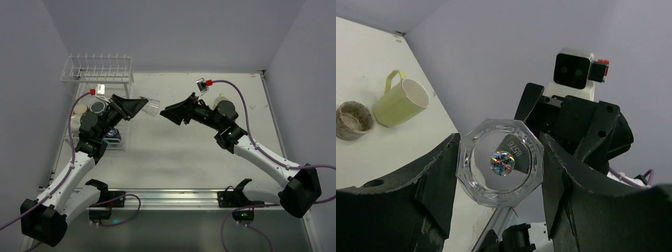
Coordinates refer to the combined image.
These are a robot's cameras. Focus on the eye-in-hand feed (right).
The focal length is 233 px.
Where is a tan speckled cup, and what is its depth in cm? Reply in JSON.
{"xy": [352, 120], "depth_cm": 47.0}
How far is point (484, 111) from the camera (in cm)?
86.8
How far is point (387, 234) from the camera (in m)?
0.060
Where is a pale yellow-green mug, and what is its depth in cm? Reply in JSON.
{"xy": [401, 102], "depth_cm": 50.7}
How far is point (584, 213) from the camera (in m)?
0.066
